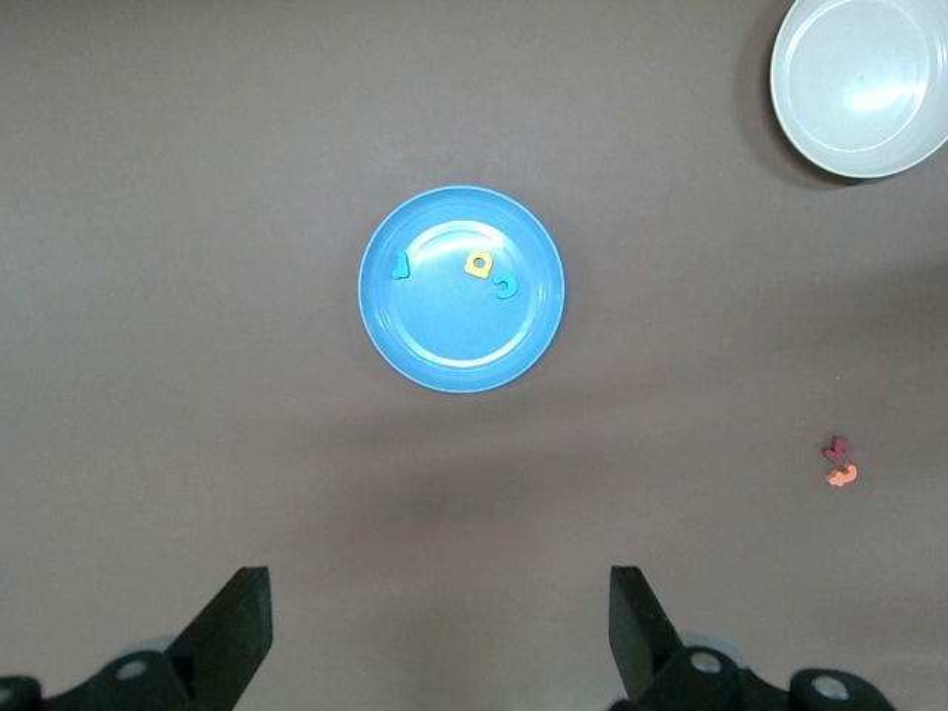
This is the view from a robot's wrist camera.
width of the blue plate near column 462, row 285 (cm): 20
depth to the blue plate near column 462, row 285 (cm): 57
